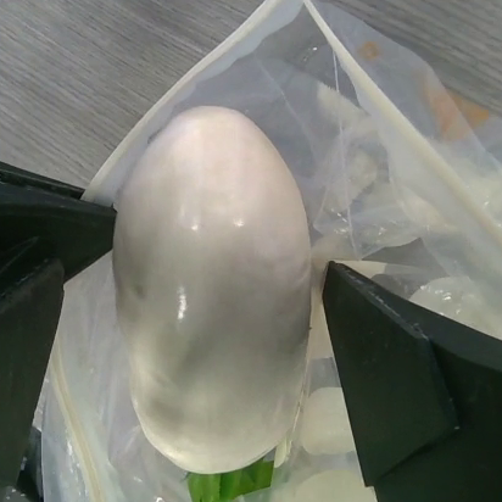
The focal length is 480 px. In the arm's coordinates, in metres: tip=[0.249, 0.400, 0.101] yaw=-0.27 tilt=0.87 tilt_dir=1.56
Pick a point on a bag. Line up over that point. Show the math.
Bag: pixel (441, 199)
Where the gripper would land: (189, 273)
Offset right in the image ~ 0.087 m
Offset up in the image ~ 0.023 m
Image right, in the arm's axes = (cos(yaw), sin(yaw)) = (cos(-0.27), sin(-0.27)) = (0.964, -0.267)
Image up, in the arm's axes = (-sin(yaw), cos(yaw)) = (0.267, 0.964)
Move = offset right * image right + offset up * image up = 0.087 * (0.964, -0.267) + 0.023 * (0.267, 0.964) = (0.090, -0.001) m
Target = tip + move = (0.249, 0.400) + (0.090, -0.001) = (0.339, 0.399) m
Length of the move = sqrt(0.090**2 + (-0.001)**2) = 0.090 m
Lined up to begin with (within 0.02 m)? 0.090 >= 0.02, so no
